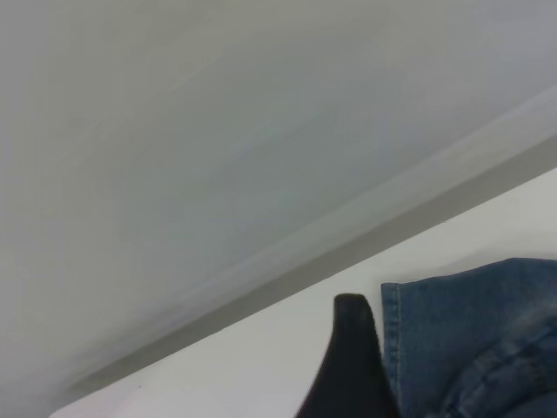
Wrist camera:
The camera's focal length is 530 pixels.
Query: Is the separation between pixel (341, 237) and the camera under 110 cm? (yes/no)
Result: yes
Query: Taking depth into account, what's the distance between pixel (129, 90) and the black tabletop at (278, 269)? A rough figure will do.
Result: not in frame
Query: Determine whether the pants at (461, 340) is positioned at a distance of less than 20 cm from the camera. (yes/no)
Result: no
